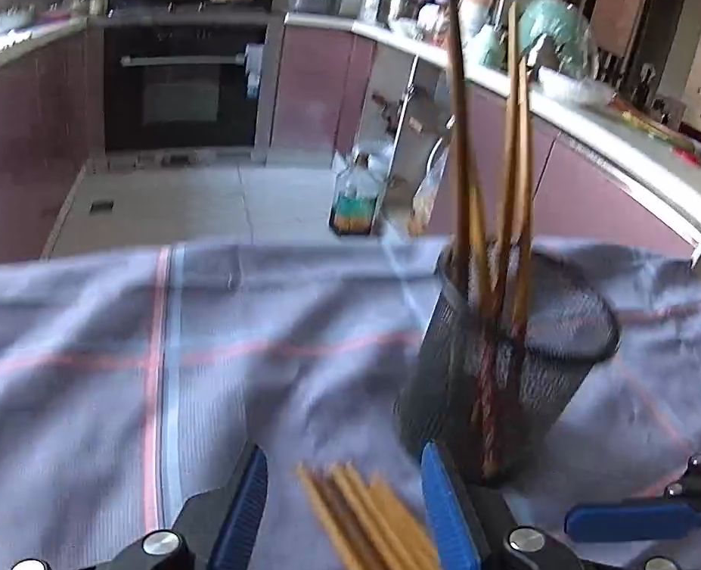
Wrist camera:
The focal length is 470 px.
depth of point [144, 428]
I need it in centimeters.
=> roughly 20.8 centimeters
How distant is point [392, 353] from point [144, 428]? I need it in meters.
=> roughly 0.151 meters
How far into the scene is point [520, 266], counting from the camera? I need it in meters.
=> roughly 0.212 meters
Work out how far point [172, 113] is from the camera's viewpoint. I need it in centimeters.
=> roughly 206.7 centimeters
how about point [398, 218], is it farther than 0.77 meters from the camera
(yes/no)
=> yes
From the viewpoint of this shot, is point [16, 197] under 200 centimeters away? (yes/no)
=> yes
